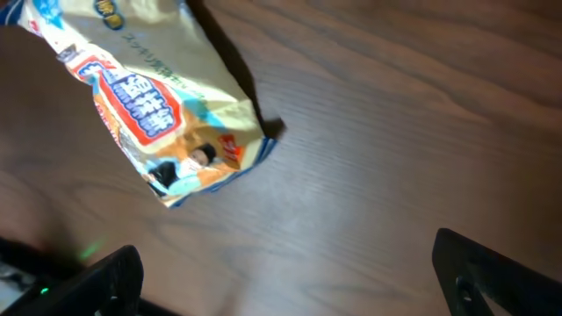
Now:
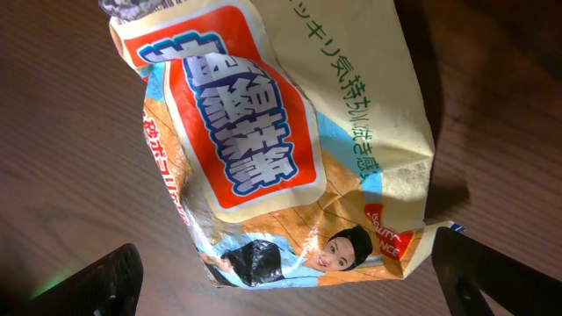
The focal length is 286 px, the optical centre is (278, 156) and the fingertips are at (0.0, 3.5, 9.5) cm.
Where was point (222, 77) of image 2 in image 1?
[120, 78]
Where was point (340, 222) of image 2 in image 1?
[196, 142]
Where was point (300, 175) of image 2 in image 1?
[176, 122]
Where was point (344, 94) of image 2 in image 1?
[162, 76]
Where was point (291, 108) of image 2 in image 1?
[160, 88]
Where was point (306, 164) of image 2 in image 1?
[177, 116]
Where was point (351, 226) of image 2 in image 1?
[202, 143]
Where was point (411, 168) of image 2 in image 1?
[233, 110]
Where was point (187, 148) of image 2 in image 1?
[115, 115]
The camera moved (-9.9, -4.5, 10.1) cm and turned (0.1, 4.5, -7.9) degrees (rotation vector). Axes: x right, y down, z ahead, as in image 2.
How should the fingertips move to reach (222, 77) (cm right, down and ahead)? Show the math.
Same point in image 1: (120, 78)
Lens distortion: small
Without the rotation = (120, 78) rotated by (-0.1, -4.5, 7.9) degrees = (103, 51)
Parallax in x = 103 - 222 = -119 px
Pixels from centre = 103 - 278 = -175 px
Depth = (focal length * move right - pixels from centre * move ahead) / parallax = (286 * (-9.9) - (-175) * 10.1) / (-119) = (-2831.4 - (-1767.5)) / (-119) = -1063.9 / (-119) = 8.9 cm
Right of the camera = (x - centre x) * depth / focal length = (222 - 278) * 8.9 / 286 = -1.7 cm
Down from the camera = (y - centre y) * depth / focal length = (77 - 156) * 8.9 / 286 = -2.5 cm
Offset = (right, down, depth) - fingertips = (-1.7, -2.5, 8.9) - (0.0, 3.5, 9.5) = (-1.7, -6.0, -0.6) cm
Would the fingertips close on that exact spot? no
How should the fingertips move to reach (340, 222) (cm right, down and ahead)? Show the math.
Same point in image 1: (196, 142)
Lens distortion: small
Without the rotation = (196, 142) rotated by (-0.1, -4.5, 7.9) degrees = (174, 129)
Parallax in x = 174 - 340 = -166 px
Pixels from centre = 174 - 278 = -104 px
Depth = (focal length * move right - pixels from centre * move ahead) / parallax = (286 * (-9.9) - (-104) * 10.1) / (-166) = (-2831.4 - (-1050.4)) / (-166) = -1781 / (-166) = 10.7 cm
Right of the camera = (x - centre x) * depth / focal length = (340 - 278) * 10.7 / 286 = 2.3 cm
Down from the camera = (y - centre y) * depth / focal length = (222 - 156) * 10.7 / 286 = 2.5 cm
Offset = (right, down, depth) - fingertips = (2.3, 2.5, 10.7) - (0.0, 3.5, 9.5) = (2.3, -1.0, 1.2) cm
Would the fingertips close on that exact spot? no
